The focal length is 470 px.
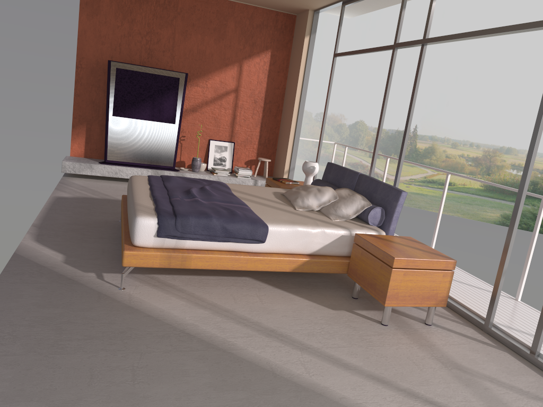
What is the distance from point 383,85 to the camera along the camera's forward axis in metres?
23.7

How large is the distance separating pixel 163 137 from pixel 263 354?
5.32 metres

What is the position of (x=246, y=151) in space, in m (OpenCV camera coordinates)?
(-0.46, -0.94, 8.50)

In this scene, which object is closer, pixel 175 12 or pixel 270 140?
pixel 175 12

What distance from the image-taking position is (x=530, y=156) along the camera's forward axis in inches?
138

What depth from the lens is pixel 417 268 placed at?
3.53 m

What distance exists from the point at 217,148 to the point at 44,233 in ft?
13.6

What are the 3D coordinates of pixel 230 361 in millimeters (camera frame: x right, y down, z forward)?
(-244, 941, 2795)

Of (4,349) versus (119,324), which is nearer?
(4,349)

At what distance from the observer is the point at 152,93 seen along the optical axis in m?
7.39

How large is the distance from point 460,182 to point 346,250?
20676 mm

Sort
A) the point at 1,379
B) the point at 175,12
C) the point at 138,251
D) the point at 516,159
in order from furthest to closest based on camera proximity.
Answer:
the point at 516,159
the point at 175,12
the point at 138,251
the point at 1,379

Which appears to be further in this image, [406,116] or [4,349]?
[406,116]

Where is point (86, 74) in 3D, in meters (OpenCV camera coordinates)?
(-2.92, -2.03, 7.43)

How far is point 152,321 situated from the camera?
10.3 feet

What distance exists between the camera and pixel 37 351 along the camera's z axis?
2603mm

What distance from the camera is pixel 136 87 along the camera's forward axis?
730cm

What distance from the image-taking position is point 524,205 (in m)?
22.0

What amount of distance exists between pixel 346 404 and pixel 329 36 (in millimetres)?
24008

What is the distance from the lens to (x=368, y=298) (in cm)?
413

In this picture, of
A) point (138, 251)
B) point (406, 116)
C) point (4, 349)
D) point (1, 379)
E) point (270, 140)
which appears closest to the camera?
point (1, 379)

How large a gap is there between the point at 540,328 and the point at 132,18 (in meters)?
6.94

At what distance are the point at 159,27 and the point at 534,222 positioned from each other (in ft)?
67.1
